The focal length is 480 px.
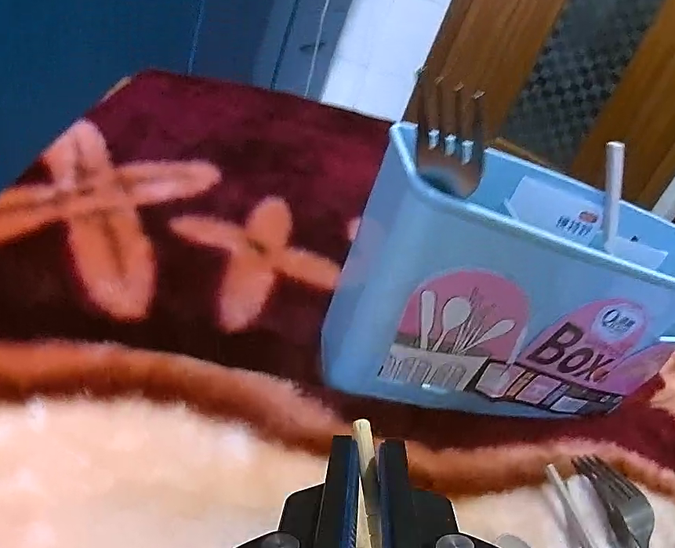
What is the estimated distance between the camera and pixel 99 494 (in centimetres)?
14.4

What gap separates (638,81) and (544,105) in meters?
0.308

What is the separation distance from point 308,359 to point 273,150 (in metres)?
0.191

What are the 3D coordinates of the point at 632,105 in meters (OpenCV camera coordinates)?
(0.859, -0.529, 1.190)

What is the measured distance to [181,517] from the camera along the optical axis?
148 millimetres

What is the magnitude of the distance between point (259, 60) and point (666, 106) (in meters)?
1.156

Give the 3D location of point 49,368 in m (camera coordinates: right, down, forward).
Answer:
(-0.121, 0.036, 0.174)

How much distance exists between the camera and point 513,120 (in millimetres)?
1351

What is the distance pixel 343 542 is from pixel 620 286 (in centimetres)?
15.7

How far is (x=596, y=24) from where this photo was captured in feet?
3.616

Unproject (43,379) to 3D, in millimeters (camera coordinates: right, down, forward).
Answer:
(-121, 39, 169)

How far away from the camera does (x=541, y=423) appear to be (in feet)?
0.757

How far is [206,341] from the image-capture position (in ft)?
0.700

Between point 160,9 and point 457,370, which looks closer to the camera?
point 457,370

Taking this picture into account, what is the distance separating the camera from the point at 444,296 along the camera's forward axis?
0.177 m

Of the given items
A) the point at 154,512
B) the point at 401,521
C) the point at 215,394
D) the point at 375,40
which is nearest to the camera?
the point at 401,521

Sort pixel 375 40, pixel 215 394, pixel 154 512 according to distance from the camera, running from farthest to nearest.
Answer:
pixel 375 40, pixel 215 394, pixel 154 512

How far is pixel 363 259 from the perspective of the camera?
20.1 centimetres

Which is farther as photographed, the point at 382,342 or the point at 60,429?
the point at 382,342

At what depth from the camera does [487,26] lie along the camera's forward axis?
1.208 metres

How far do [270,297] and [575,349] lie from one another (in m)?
0.150

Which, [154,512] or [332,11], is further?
[332,11]

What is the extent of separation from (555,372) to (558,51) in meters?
1.310
